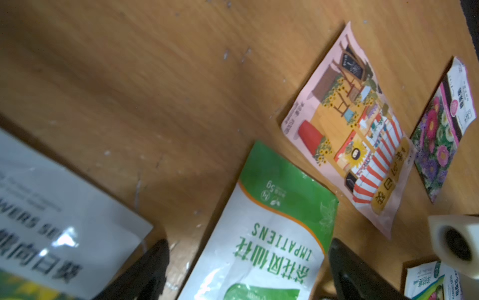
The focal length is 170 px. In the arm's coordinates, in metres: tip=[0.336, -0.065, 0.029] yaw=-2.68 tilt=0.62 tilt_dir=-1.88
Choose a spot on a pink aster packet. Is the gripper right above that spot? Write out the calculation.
Pink aster packet: at (440, 130)
Spot straight below the gripper: (231, 230)
Error right in the image ≈ 0.318 m
Error up in the image ≈ 0.073 m
Image right, in the arm's axes = (cos(yaw), sin(yaw)) = (cos(-2.68), sin(-2.68)) = (-0.895, -0.445)
Image up, in the arm's axes = (-sin(yaw), cos(yaw)) = (0.445, -0.895)
Move = error right × image right + error up × image up = 0.318 × (-0.895, -0.445) + 0.073 × (0.445, -0.895) = (-0.252, -0.207) m
Target = tip + move = (0.336, -0.065) + (-0.252, -0.207) = (0.084, -0.272) m
Length of the move = √((-0.252)² + (-0.207)²) = 0.326 m
Lined up (within 0.02 m)? 0.326 ≥ 0.02, so no
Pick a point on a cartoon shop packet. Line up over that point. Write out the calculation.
Cartoon shop packet: at (357, 145)
Spot straight below the gripper: (231, 230)
Error right in the image ≈ 0.131 m
Error up in the image ≈ 0.053 m
Image right, in the arm's axes = (cos(yaw), sin(yaw)) = (cos(-2.68), sin(-2.68)) = (-0.895, -0.445)
Image up, in the arm's axes = (-sin(yaw), cos(yaw)) = (0.445, -0.895)
Move = error right × image right + error up × image up = 0.131 × (-0.895, -0.445) + 0.053 × (0.445, -0.895) = (-0.094, -0.106) m
Target = tip + move = (0.336, -0.065) + (-0.094, -0.106) = (0.242, -0.171) m
Length of the move = √((-0.094)² + (-0.106)²) = 0.142 m
Already lined up (within 0.02 m)? 0.142 ≥ 0.02, so no
